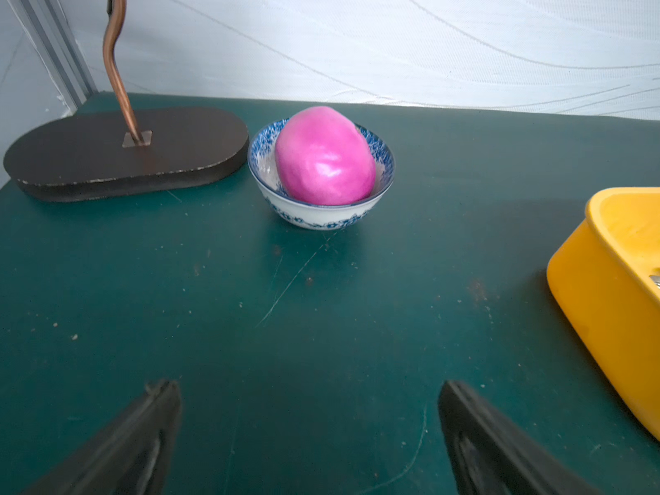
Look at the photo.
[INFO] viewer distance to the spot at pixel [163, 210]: 23 cm
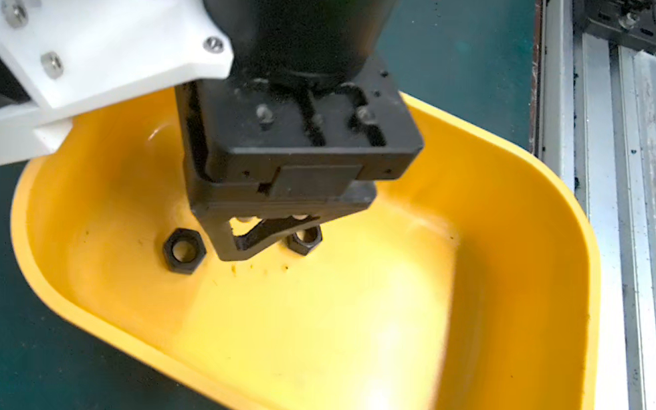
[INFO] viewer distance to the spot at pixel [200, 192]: 13 cm
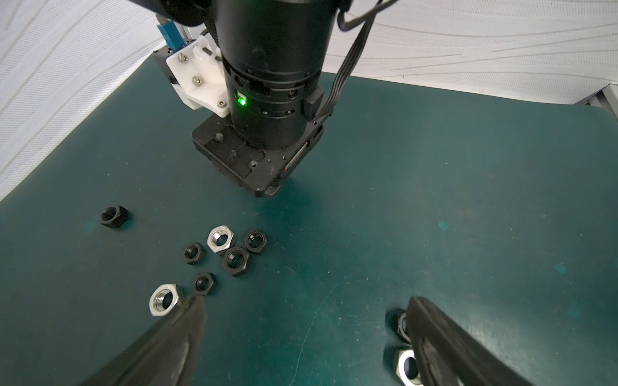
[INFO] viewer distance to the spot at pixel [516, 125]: 28 cm
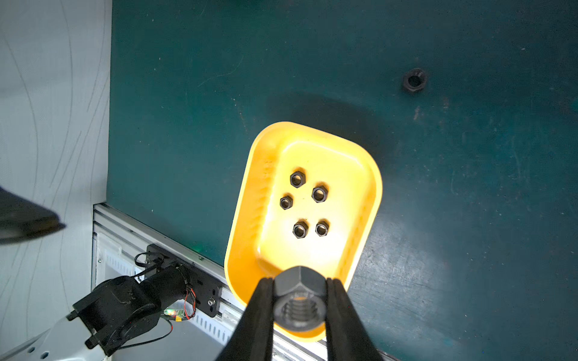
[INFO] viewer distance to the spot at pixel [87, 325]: 26 cm
